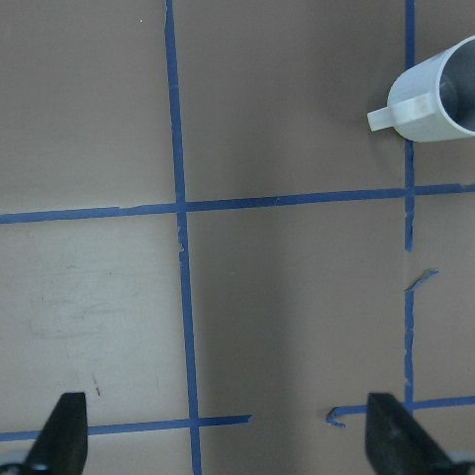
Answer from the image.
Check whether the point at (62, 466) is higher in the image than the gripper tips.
No
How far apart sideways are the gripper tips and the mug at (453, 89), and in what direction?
Right by 253 millimeters
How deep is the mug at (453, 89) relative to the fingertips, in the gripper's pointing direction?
Around 314 millimeters
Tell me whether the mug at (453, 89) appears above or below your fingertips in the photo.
Above
